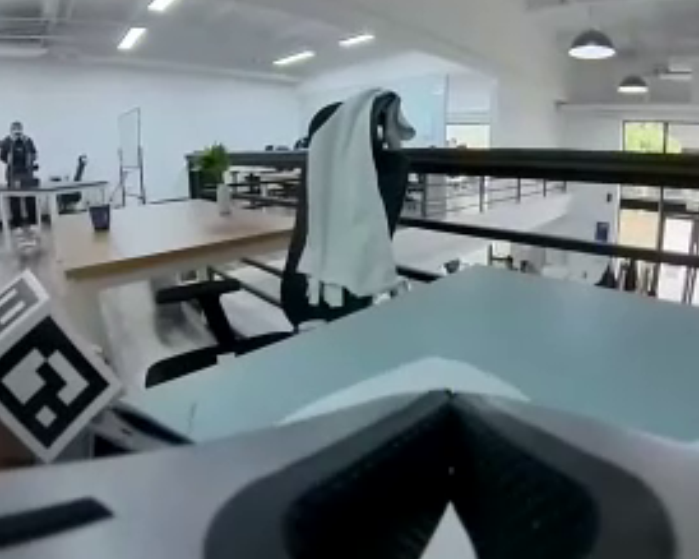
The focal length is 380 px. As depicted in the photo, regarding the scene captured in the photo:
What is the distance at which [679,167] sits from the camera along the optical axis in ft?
1.862

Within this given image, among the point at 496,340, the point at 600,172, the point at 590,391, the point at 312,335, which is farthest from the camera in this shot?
the point at 600,172

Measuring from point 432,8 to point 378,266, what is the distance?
12.590 feet

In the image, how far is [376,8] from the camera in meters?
3.029

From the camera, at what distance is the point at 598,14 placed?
3.999 meters

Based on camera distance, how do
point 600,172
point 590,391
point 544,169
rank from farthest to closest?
point 544,169, point 600,172, point 590,391

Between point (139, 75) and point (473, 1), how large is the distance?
4707 mm

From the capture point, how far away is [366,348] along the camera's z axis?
0.544 m

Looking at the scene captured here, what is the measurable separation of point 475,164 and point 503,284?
374 millimetres

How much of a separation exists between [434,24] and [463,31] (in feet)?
1.644

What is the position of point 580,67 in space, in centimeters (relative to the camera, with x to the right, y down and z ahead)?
(356.6, -338.0, 479.2)

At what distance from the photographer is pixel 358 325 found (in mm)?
614

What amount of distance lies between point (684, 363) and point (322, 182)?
33.16 inches

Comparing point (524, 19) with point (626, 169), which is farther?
point (524, 19)

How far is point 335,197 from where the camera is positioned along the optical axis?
93.1cm

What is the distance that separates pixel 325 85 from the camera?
18.467 ft

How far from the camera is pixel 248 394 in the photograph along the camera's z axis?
18.10 inches

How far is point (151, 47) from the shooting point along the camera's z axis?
195.20 inches

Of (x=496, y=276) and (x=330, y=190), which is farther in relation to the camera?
(x=330, y=190)

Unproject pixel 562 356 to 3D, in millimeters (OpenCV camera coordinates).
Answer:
(270, 110, 455)

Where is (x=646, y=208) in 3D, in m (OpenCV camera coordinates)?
(4.752, -1.036, 4.941)

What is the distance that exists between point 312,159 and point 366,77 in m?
5.124

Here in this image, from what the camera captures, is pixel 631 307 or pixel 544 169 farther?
pixel 544 169
